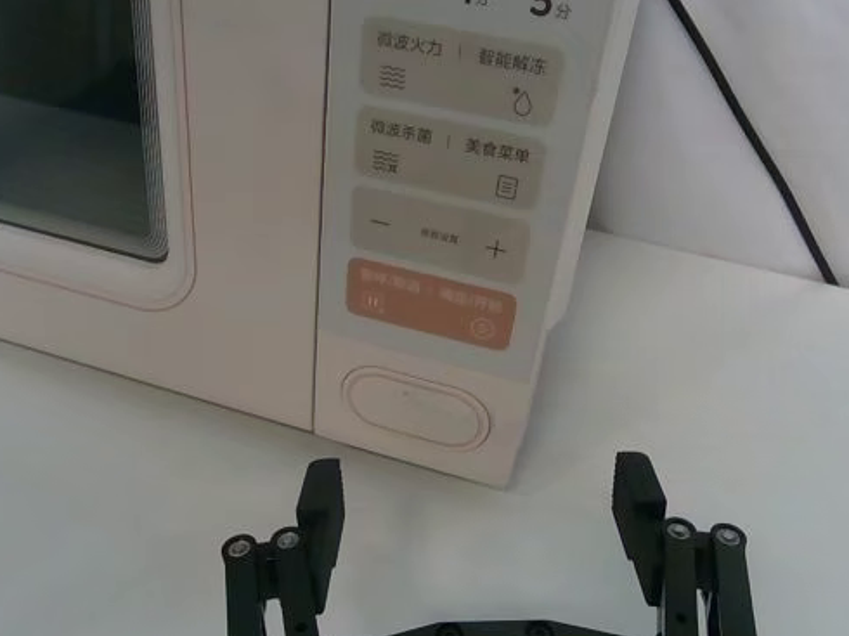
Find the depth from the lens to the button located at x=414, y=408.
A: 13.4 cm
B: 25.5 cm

B: 25.5 cm

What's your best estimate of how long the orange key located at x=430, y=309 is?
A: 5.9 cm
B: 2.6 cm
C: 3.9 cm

A: 5.9 cm

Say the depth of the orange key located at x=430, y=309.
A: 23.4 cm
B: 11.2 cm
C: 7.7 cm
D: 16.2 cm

A: 23.4 cm

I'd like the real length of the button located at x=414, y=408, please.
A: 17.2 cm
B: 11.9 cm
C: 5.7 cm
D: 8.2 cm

C: 5.7 cm

